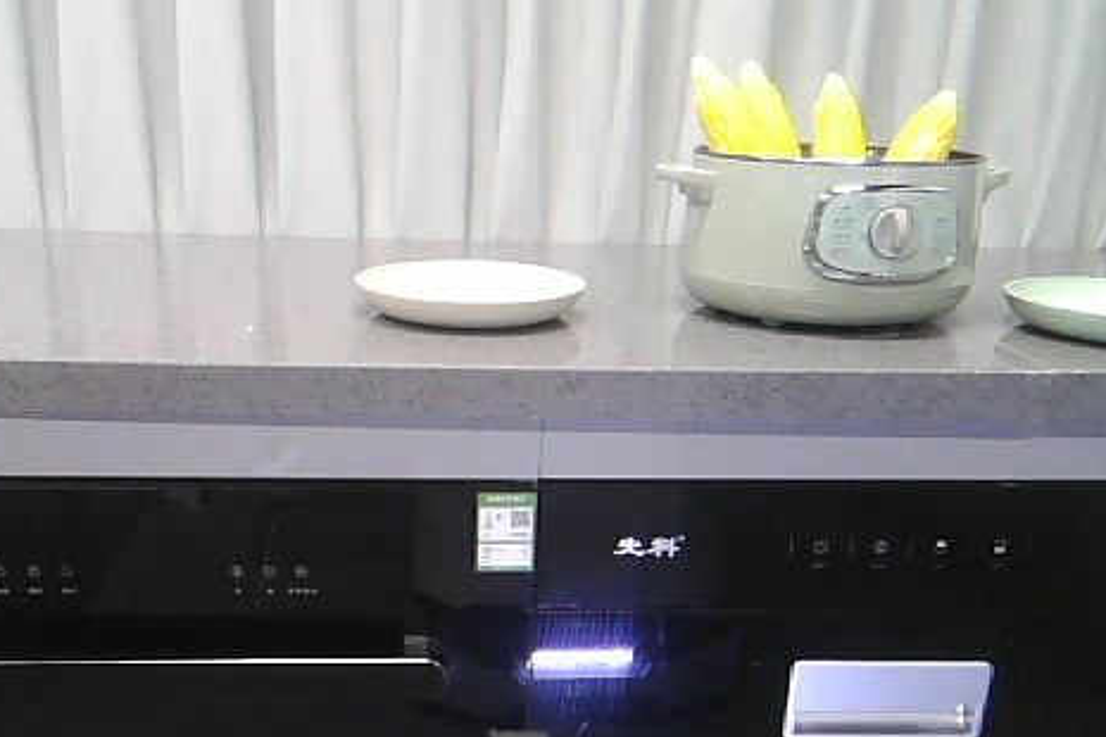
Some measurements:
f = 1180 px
**Tell me if the white plate located at (407, 298) is up or down from the corn in this photo.**
down

**Would the pot located at (793, 238) be narrow enough for fingers opened to 200 millimetres? Yes or no?**
yes

**Judging by the photo, is the white plate located at (407, 298) more to the left or more to the right than the corn?**
left

**To get to the pot located at (793, 238) in this view, which way must the white plate located at (407, 298) slide, left or right?**
right

